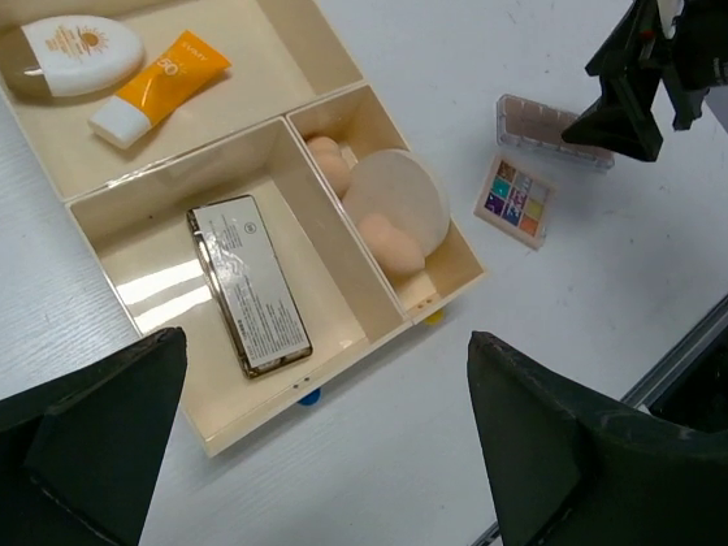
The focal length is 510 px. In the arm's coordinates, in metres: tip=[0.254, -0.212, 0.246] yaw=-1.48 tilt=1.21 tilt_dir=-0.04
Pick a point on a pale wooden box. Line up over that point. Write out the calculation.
Pale wooden box: pixel (295, 86)
Spot straight below the gripper: (232, 400)
Gap right in the picture ≈ 0.033 m
Gap up in the picture ≈ 0.261 m
Picture right, in the arm's axes = (cos(yaw), sin(yaw)) = (cos(-1.48), sin(-1.48)) = (0.091, -0.996)
Picture up, in the arm's axes = (-sin(yaw), cos(yaw)) = (0.996, 0.091)
Move = gap right * picture right + gap up * picture up = 0.033 * (0.091, -0.996) + 0.261 * (0.996, 0.091) = (0.263, -0.009) m
New position = tip + move = (0.254, -0.212) + (0.263, -0.009) = (0.517, -0.221) m
Length of the move = sqrt(0.263^2 + (-0.009)^2) = 0.263 m
Lined up before moving (within 0.02 m)? 0.263 >= 0.02, so no
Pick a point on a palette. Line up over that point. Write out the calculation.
Palette: pixel (515, 196)
Spot straight below the gripper: (232, 400)
Gap right in the picture ≈ 0.243 m
Gap up in the picture ≈ 0.190 m
Picture right, in the arm's axes = (cos(yaw), sin(yaw)) = (cos(-1.48), sin(-1.48)) = (0.091, -0.996)
Picture up, in the arm's axes = (-sin(yaw), cos(yaw)) = (0.996, 0.091)
Move = gap right * picture right + gap up * picture up = 0.243 * (0.091, -0.996) + 0.190 * (0.996, 0.091) = (0.211, -0.225) m
New position = tip + move = (0.254, -0.212) + (0.211, -0.225) = (0.465, -0.437) m
Length of the move = sqrt(0.211^2 + (-0.225)^2) = 0.308 m
Lined up before moving (within 0.02 m)? 0.308 >= 0.02, so no
